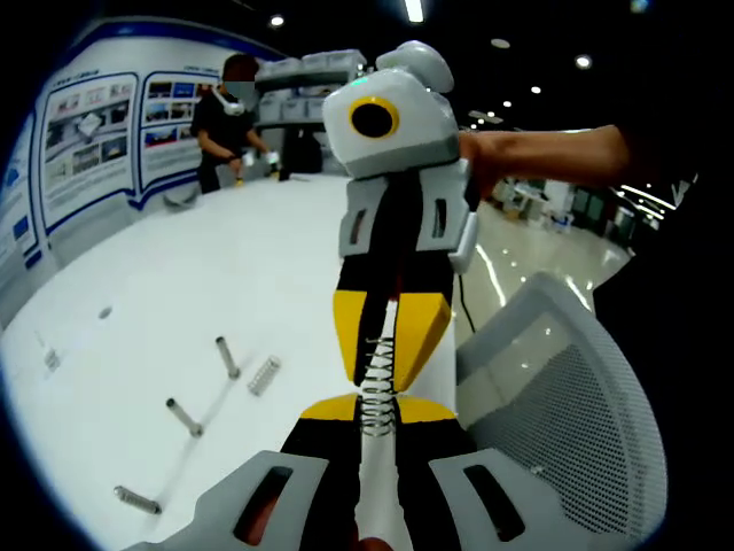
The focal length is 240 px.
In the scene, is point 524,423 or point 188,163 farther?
point 188,163

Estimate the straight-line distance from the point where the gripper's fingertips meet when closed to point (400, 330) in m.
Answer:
0.039

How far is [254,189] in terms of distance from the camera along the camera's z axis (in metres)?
1.091

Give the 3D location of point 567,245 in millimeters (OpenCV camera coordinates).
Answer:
(4223, -782, 3946)

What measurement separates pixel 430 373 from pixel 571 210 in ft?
21.490

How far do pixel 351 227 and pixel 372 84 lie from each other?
85 mm

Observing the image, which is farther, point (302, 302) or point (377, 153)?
point (302, 302)

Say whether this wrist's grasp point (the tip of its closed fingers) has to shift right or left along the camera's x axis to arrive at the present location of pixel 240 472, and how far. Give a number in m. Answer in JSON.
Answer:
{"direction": "left", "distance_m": 0.041}

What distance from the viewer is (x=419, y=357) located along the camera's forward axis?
0.334 feet

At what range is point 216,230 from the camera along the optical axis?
594mm

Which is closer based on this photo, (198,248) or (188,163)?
(198,248)

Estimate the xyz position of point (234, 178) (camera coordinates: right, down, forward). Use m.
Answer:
(-0.809, -0.610, 1.188)

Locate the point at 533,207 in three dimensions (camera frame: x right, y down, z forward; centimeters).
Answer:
(370.8, -168.9, 445.7)

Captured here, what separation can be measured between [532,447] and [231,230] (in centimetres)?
77.8

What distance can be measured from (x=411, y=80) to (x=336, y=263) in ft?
1.367

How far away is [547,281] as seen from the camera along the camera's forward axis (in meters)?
0.222

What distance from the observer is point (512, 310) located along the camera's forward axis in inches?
10.27

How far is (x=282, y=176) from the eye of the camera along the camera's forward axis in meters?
1.350

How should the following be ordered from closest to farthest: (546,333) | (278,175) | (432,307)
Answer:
(432,307) → (546,333) → (278,175)

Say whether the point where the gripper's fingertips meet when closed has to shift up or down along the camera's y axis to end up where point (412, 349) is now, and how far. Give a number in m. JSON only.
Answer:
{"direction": "up", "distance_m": 0.029}

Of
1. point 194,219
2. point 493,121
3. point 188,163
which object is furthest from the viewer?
point 493,121

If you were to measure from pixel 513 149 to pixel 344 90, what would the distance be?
0.164m

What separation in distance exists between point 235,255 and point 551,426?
0.605m

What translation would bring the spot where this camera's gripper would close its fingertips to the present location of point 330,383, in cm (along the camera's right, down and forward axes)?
(-4.8, 5.6, 13.6)

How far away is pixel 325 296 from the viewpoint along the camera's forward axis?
0.392 m

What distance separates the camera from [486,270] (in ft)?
7.932

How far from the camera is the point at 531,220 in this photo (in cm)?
471.3
